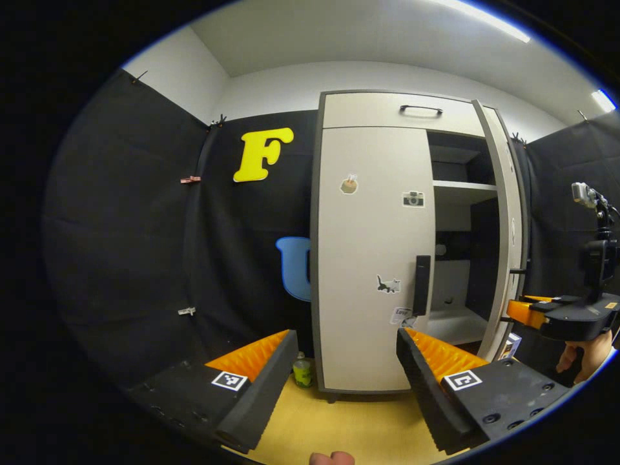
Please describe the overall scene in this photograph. A light-coloured cabinet with dark edges stands against black fabric, with its right-hand door open to reveal shelves inside. A yellow letter F and a blue letter-like shape hang to the left of the cabinet. Black gripper jaws with orange parts and printed markers extend into the lower part of the view, and another gripper device is visible at the right.
What's the z-distance of pixel 449,263 from the camera? 631 mm, roughly.
Distance from camera to pixel 383,356: does it exceed 300 mm? Yep.
Please verify whether the lens is less than 900 mm from the cabinet at pixel 404,110. Yep.
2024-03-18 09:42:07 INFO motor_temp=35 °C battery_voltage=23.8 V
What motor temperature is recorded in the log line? The recorded motor temperature is 35 °C.
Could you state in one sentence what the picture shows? The picture shows a fisheye view of a partly open, sticker-decorated cabinet in front of black fabric, with gripper jaws in the foreground.
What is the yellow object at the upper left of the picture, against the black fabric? A letter F.
Which one's nearer, pixel 447,339 or pixel 283,134? I'd say pixel 447,339.
